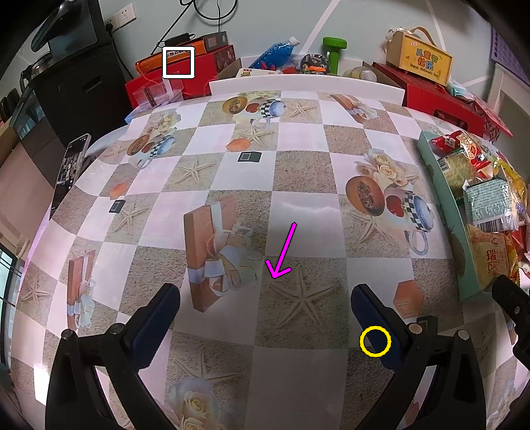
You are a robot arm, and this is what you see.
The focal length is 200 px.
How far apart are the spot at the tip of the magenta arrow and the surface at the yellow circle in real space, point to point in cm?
8
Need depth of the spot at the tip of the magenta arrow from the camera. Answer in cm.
14
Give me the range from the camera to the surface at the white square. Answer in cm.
36
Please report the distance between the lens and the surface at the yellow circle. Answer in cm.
7
